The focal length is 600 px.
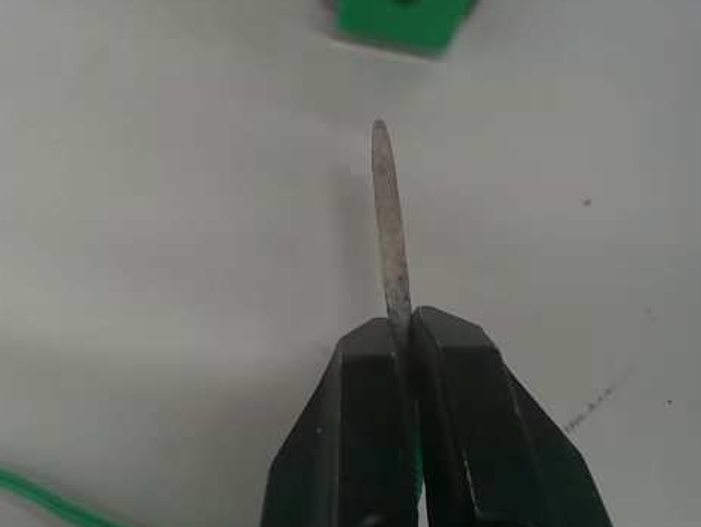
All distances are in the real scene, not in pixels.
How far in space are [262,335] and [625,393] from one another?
7.5 cm

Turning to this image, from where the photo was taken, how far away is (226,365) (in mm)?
111

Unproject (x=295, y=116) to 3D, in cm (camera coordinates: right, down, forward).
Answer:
(-1.2, -3.3, 13.4)

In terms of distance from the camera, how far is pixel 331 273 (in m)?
0.120

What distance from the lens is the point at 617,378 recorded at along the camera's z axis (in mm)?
122

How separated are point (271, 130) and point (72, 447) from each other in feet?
0.246

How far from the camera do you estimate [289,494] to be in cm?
6.3

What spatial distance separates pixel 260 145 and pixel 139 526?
7.8 centimetres

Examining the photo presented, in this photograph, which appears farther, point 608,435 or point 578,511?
point 608,435

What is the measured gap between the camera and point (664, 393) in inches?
4.82

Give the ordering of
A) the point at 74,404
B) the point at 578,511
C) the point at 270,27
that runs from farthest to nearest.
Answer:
the point at 270,27
the point at 74,404
the point at 578,511

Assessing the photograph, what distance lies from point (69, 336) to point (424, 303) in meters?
0.068

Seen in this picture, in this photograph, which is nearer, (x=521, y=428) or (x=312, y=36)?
(x=521, y=428)

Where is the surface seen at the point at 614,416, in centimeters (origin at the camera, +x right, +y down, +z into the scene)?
(5.4, 3.1, 11.9)

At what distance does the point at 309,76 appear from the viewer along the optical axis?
5.46 inches

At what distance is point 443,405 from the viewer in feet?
0.227

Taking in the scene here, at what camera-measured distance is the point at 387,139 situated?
12.3 cm

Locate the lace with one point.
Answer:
[50,503]
